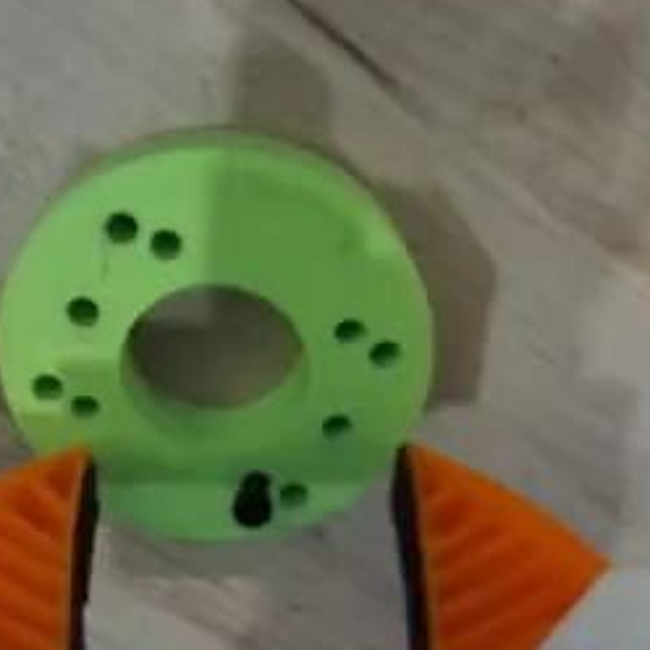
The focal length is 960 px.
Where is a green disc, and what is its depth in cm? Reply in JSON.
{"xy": [213, 210], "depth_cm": 17.7}
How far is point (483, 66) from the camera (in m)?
0.181
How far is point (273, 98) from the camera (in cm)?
18.5
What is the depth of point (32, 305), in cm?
18.7
